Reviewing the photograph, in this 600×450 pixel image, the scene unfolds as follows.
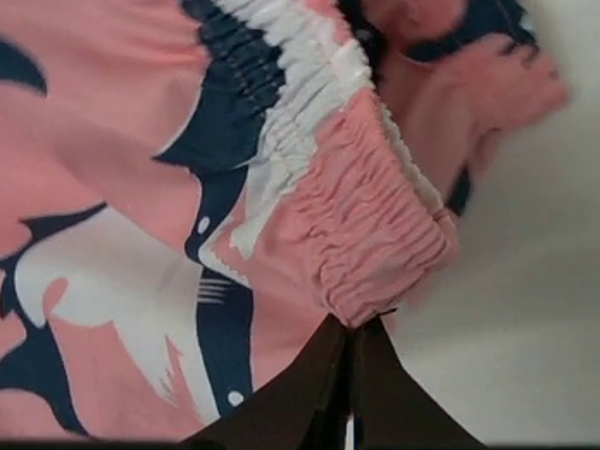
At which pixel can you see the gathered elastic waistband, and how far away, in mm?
(349, 193), 136 mm

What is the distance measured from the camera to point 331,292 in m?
0.14

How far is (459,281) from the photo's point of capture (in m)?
0.24

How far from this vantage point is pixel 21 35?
232 mm

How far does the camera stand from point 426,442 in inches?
2.97

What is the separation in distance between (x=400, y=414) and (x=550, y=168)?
0.15 m

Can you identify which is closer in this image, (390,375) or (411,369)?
(390,375)

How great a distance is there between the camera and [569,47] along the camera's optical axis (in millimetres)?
194

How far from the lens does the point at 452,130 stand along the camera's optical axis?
21.4 centimetres

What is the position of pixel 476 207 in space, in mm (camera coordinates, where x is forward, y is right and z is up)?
(223, 60, 6)

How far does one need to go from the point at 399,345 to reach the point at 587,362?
6.9cm

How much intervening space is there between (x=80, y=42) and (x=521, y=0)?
13.7 cm

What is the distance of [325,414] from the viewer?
0.09 metres

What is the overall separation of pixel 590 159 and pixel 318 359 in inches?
5.31

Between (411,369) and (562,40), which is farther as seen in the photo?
(411,369)

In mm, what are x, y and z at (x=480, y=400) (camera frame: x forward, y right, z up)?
(251, 69, -68)

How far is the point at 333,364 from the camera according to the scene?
0.11m
